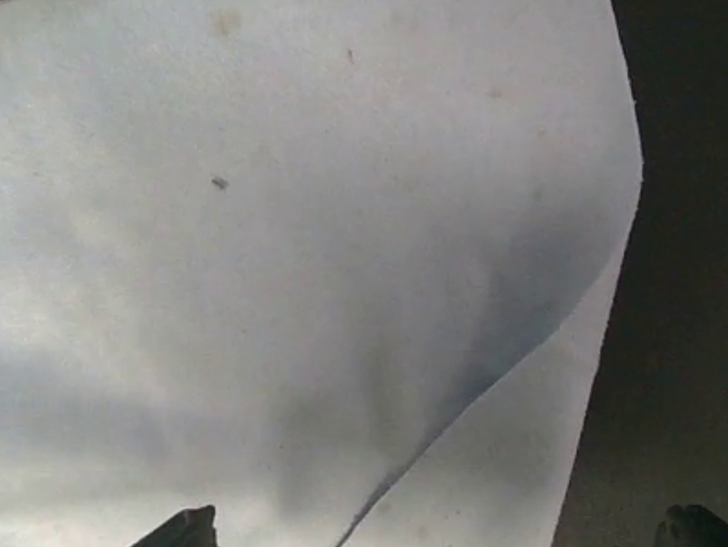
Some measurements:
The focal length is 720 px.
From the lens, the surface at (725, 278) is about 11 centimeters away.
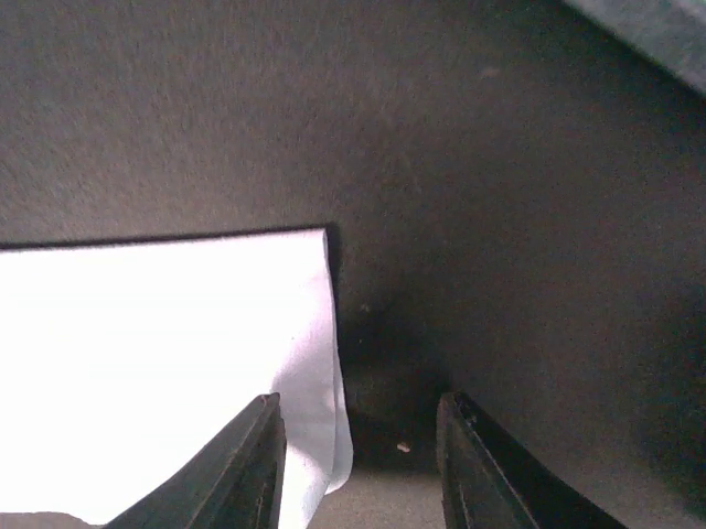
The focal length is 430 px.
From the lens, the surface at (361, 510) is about 10 centimeters away.
